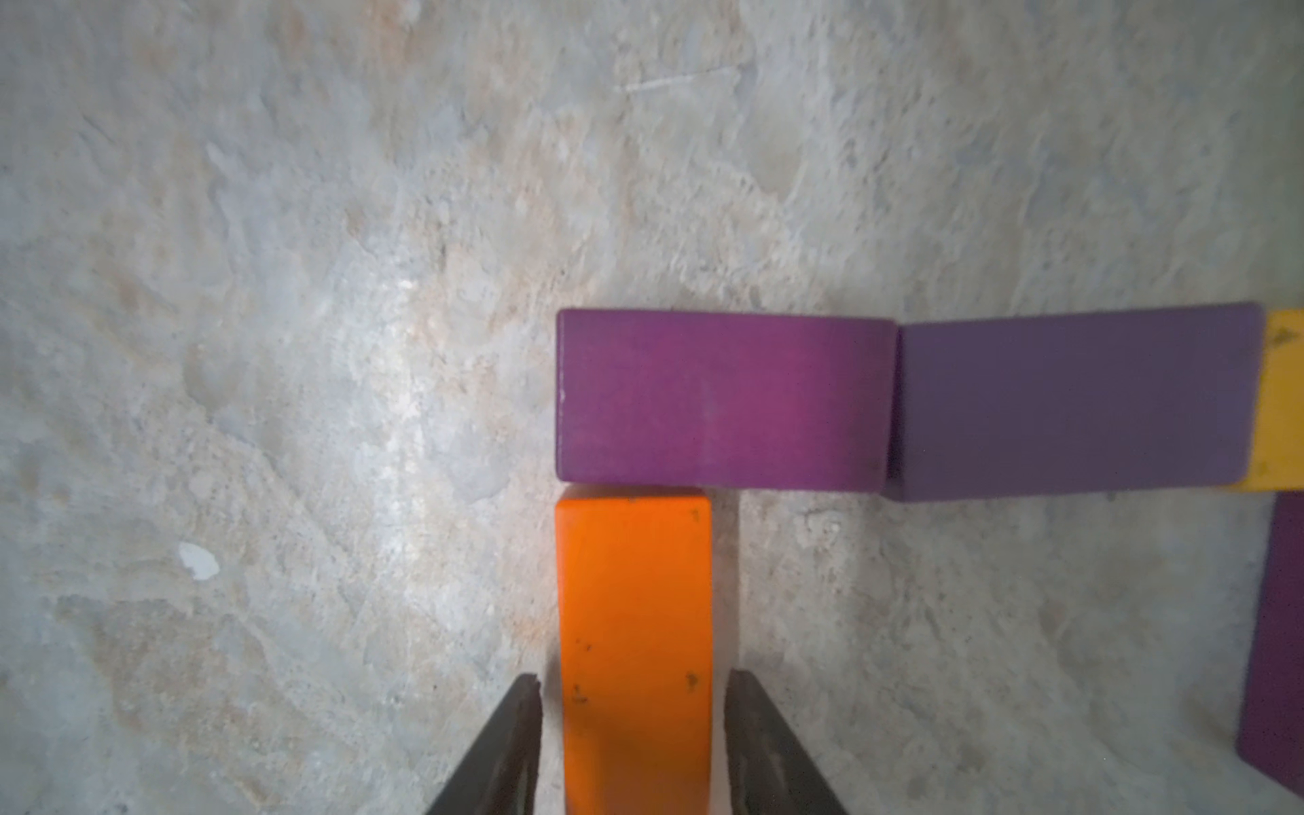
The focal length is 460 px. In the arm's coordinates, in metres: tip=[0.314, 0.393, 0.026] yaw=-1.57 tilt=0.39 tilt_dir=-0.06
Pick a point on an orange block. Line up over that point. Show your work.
Orange block: at (634, 634)
Spot straight below the gripper: (635, 693)
Gap right in the picture ≈ -0.001 m
Gap up in the picture ≈ 0.018 m
Picture right, in the arm's axes = (cos(yaw), sin(yaw)) = (cos(-1.57), sin(-1.57)) = (0.001, -1.000)
Picture up, in the arm's axes = (-sin(yaw), cos(yaw)) = (1.000, 0.001)
Move = gap right × picture right + gap up × picture up = -0.001 × (0.001, -1.000) + 0.018 × (1.000, 0.001) = (0.018, 0.001) m
Target = tip + move = (0.314, 0.393) + (0.018, 0.001) = (0.332, 0.394) m
Length of the move = √(0.018² + 0.001²) = 0.018 m
Lined up before moving (within 0.02 m)? 0.018 < 0.02, so yes
